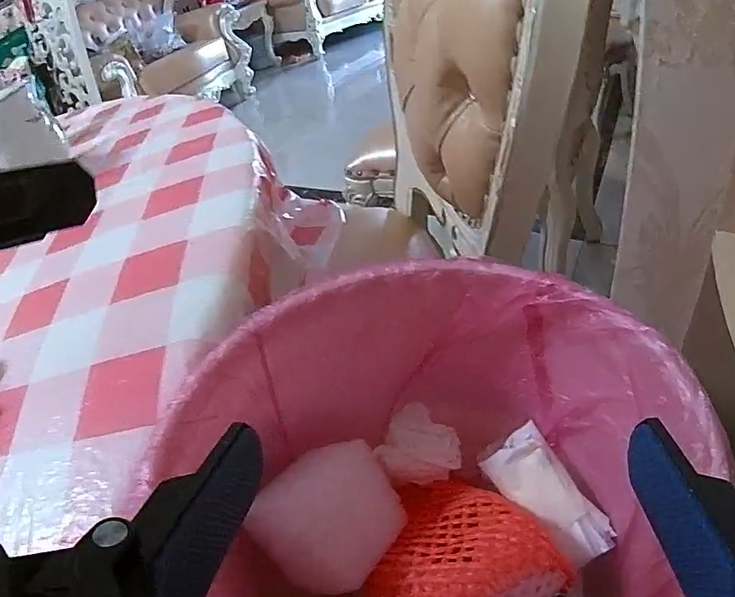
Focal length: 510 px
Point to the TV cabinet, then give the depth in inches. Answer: Not in this picture.
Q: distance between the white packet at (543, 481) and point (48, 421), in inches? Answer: 11.7
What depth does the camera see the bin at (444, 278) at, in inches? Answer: 10.5
